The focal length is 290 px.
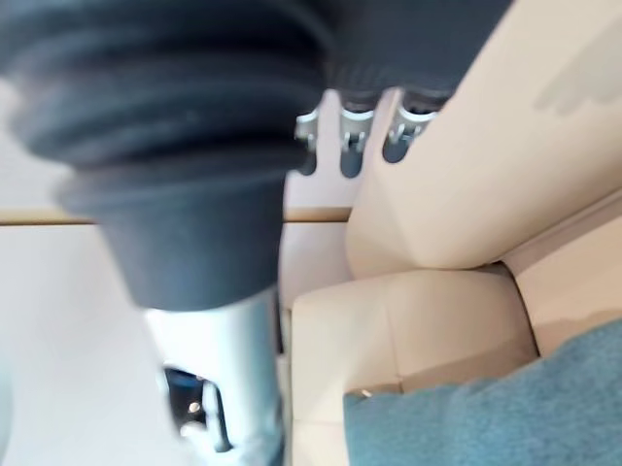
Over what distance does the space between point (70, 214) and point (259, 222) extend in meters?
0.055

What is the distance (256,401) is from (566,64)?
30.2 centimetres

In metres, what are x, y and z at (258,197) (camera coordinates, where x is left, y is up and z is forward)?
(0.015, 0.016, 0.099)

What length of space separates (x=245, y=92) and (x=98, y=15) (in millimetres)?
28

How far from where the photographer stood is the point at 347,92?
0.268 ft

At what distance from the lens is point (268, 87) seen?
6.1 cm

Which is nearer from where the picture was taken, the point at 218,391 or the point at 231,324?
the point at 231,324

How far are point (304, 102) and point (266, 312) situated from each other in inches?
3.80

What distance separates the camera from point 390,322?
20.86 inches

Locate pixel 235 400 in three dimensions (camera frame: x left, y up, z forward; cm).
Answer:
(3.7, -8.6, 16.1)

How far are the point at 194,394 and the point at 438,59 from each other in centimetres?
18.7

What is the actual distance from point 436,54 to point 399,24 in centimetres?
1.3

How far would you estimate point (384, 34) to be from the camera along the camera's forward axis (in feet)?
0.208

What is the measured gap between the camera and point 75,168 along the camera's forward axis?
6.9 centimetres

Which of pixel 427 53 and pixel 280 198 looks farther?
pixel 280 198

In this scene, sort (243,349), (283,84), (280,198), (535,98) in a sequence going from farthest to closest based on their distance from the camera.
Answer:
(535,98), (243,349), (280,198), (283,84)

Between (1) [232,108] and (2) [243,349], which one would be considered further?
(2) [243,349]

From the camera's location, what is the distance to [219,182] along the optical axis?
0.082 meters

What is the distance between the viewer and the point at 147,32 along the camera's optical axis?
0.162 feet

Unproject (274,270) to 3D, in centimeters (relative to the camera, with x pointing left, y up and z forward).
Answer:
(1.3, -1.1, 12.8)

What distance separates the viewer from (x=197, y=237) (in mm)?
100

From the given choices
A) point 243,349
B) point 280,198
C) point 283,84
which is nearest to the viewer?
point 283,84

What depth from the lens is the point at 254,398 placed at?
0.538 ft
